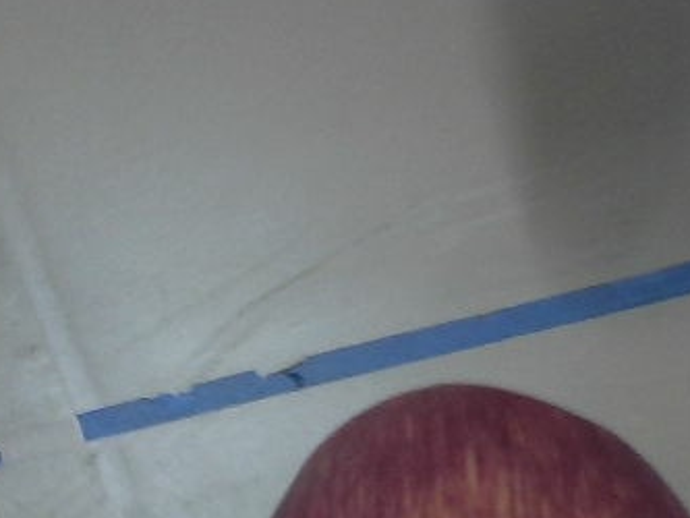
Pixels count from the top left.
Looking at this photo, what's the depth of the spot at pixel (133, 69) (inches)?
around 10.8 in
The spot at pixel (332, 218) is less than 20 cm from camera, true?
no
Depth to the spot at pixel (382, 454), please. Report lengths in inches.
around 5.7 in
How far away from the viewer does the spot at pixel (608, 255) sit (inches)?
around 10.9 in
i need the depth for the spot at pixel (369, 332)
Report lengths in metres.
around 0.290 m
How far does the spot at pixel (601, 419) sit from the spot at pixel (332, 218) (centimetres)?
around 10.3 cm
